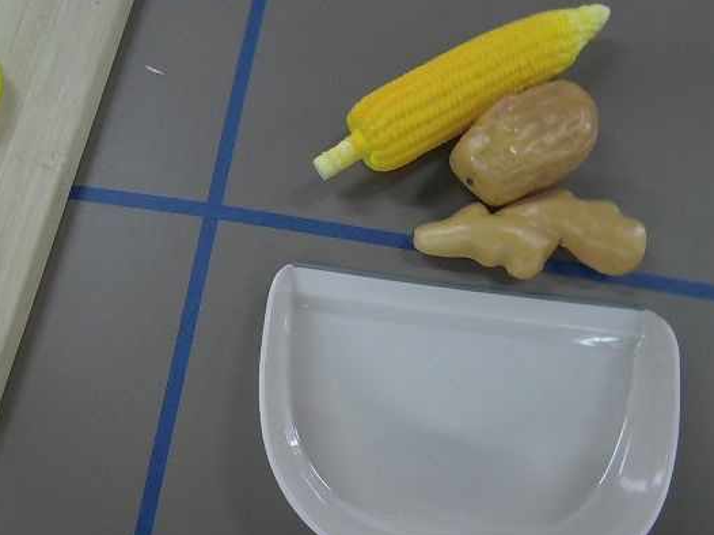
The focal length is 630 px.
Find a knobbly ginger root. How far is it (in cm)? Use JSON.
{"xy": [516, 239], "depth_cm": 36.7}
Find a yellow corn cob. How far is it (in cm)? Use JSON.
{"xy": [425, 106], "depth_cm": 36.4}
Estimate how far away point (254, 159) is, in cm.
42.0
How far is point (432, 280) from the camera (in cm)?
39.6
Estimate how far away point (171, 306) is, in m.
0.408
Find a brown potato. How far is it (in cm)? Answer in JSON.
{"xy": [531, 140], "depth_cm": 35.4}
